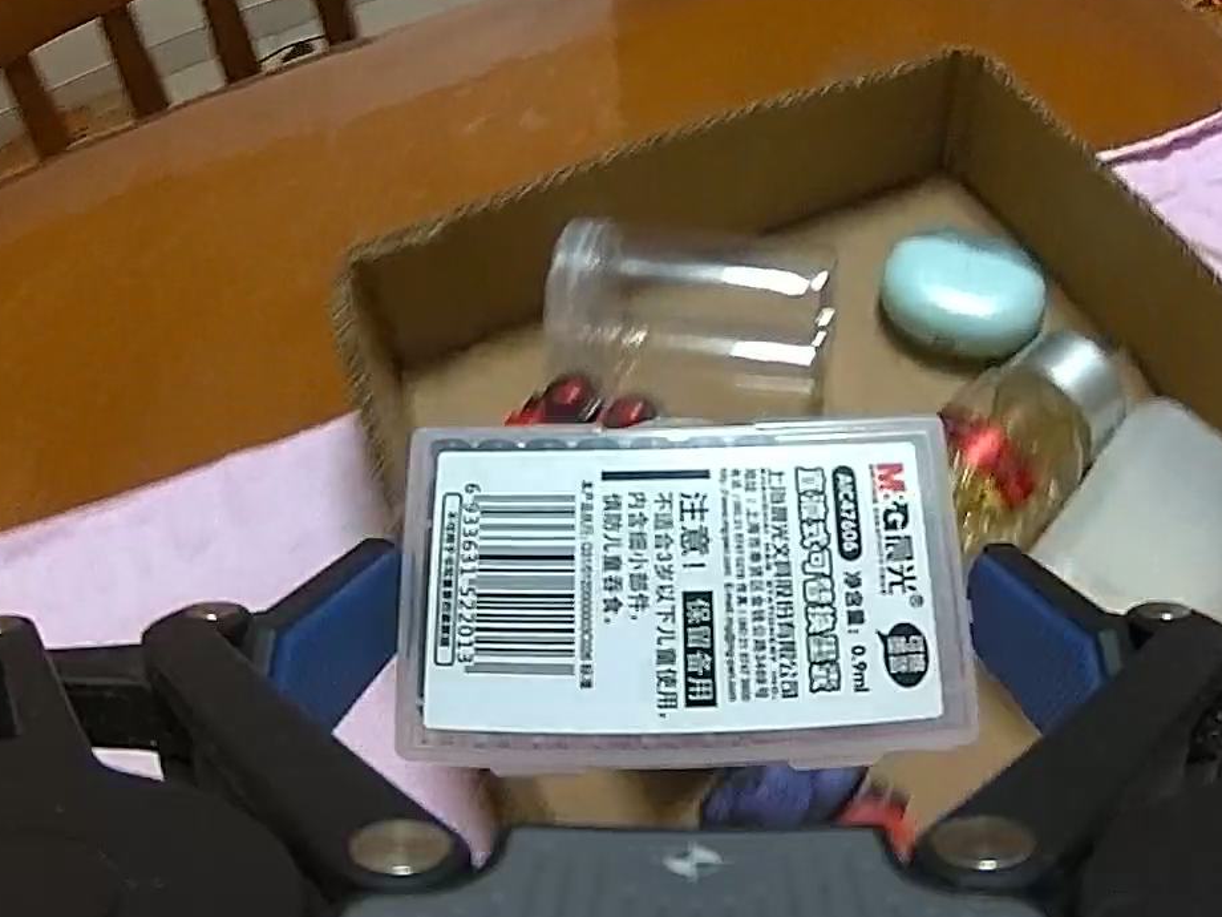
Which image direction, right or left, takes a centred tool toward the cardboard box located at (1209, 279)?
right

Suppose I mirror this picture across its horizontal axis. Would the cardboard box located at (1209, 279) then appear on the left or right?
right

